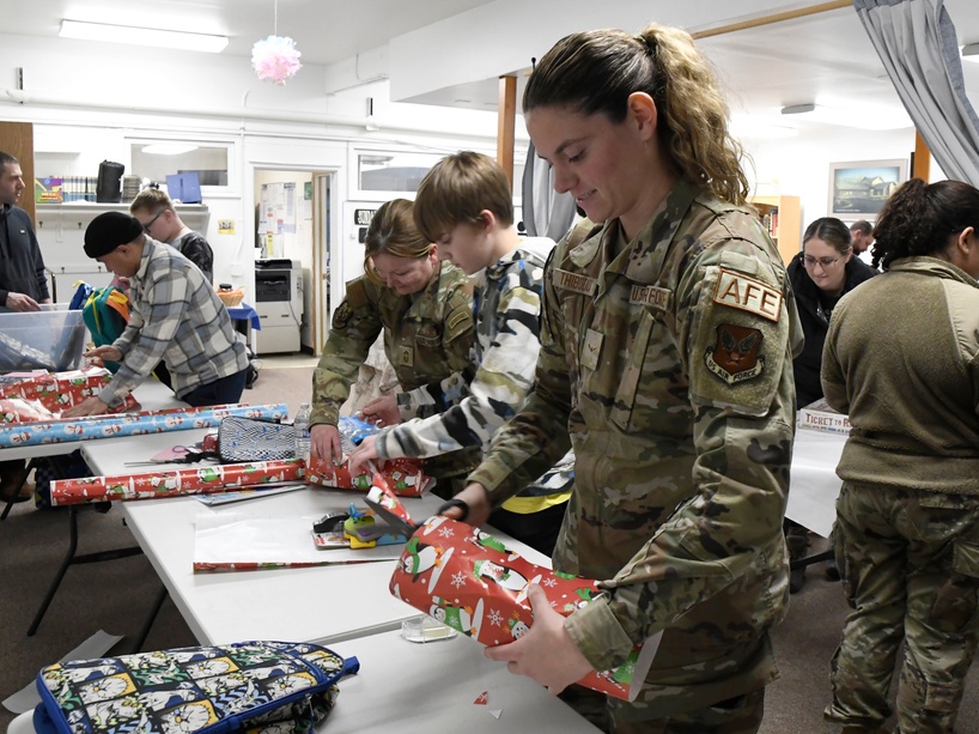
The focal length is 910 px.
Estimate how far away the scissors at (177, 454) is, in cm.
252.5
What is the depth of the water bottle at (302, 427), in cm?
244.8
